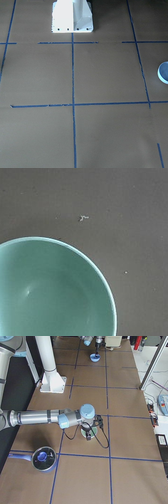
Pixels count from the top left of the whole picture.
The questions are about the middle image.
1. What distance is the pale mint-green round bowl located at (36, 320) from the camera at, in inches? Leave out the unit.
12
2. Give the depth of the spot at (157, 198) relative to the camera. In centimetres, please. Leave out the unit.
31
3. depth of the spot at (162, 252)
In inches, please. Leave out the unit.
12
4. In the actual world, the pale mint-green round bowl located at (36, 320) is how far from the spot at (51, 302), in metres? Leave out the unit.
0.02
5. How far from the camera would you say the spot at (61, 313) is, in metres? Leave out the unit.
0.31
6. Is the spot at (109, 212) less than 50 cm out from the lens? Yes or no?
yes
